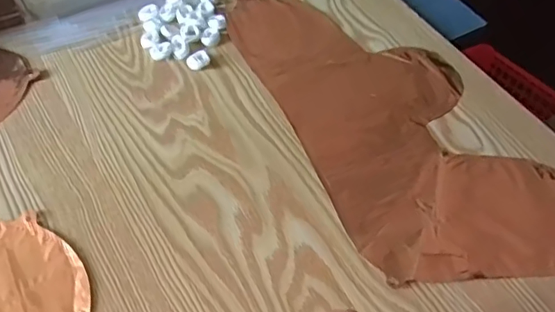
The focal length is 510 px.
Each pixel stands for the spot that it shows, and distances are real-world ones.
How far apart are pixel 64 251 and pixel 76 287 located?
32 mm

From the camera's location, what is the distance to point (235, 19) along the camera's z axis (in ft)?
1.89

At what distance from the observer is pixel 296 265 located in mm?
402

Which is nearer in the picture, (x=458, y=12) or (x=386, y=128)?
(x=386, y=128)

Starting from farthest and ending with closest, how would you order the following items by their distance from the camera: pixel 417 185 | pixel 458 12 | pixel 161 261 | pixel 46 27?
pixel 458 12 > pixel 46 27 > pixel 417 185 > pixel 161 261

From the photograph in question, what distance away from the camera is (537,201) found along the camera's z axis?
1.536 feet

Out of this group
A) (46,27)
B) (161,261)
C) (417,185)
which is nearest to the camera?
(161,261)

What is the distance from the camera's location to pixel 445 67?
561 millimetres

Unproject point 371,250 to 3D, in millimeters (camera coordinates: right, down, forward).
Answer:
(77, 77, 419)

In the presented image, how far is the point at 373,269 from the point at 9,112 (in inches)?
14.08

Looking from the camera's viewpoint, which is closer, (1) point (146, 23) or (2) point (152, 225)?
(2) point (152, 225)

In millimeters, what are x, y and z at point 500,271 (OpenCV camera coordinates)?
(178, 93, 417)

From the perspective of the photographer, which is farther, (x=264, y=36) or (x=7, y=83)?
(x=264, y=36)

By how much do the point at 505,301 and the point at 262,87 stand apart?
287 mm

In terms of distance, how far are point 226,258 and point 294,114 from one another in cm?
16.8

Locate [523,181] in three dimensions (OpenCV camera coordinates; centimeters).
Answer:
(22.4, 2.3, 47.9)

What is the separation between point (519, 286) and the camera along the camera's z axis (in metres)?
0.41

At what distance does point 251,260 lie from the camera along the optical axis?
0.40 metres

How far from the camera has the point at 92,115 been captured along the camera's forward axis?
1.539 feet

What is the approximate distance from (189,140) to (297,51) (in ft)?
0.55

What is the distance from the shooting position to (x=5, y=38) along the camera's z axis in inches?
20.08

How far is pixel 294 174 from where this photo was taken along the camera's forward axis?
17.90 inches

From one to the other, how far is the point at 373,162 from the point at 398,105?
79 mm
